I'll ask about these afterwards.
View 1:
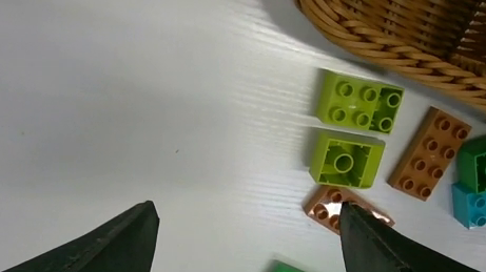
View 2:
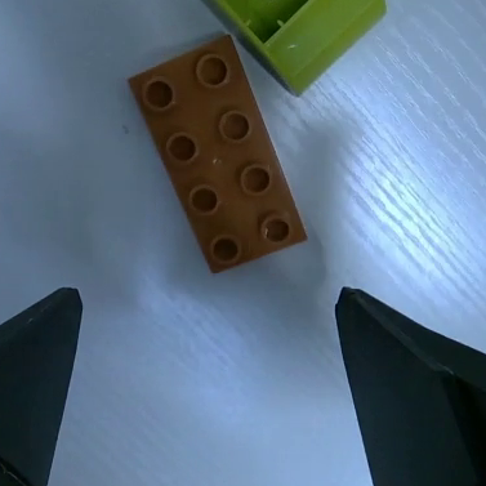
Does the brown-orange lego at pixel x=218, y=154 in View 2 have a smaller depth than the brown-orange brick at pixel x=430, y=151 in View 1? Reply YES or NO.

YES.

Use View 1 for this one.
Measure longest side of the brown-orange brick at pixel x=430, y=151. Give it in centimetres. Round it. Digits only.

6

